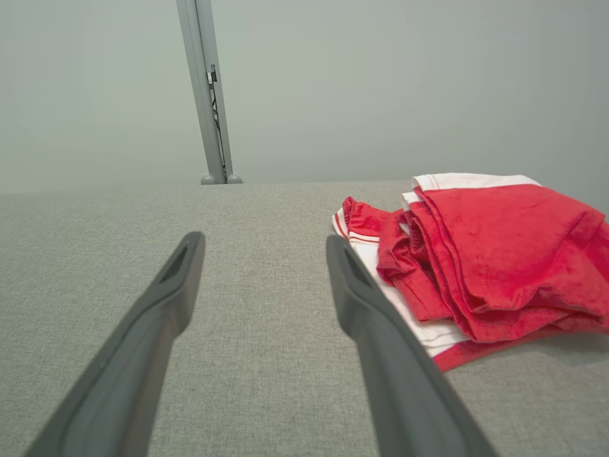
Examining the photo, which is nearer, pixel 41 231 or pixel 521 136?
pixel 41 231

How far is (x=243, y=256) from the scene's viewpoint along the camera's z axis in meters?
0.32

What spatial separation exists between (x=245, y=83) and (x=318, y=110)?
0.17 meters

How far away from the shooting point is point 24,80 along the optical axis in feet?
2.10

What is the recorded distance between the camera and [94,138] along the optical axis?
0.72 meters

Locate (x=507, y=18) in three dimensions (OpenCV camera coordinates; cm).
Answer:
(37.3, -38.7, 59.4)

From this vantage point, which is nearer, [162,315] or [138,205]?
[162,315]

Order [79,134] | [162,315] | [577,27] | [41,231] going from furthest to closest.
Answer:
[79,134]
[577,27]
[41,231]
[162,315]

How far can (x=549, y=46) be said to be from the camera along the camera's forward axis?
2.030 ft

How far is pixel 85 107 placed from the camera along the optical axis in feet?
2.23

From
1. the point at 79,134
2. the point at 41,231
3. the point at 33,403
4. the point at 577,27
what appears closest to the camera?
the point at 33,403

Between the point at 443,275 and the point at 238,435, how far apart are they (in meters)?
0.18

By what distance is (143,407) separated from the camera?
2.29 inches

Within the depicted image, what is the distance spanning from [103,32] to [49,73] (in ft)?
0.59

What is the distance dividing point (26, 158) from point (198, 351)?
90.1 cm

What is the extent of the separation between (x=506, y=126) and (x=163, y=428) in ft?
2.68

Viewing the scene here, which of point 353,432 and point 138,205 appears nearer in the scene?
point 353,432

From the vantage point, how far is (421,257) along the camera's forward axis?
27.1 cm

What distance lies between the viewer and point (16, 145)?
733mm

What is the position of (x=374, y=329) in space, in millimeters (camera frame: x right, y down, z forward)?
(16, 24, 76)

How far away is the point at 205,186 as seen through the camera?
0.48 meters

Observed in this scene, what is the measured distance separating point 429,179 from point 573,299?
14.0cm

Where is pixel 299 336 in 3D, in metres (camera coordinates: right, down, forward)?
(-0.005, 0.085, 0.248)
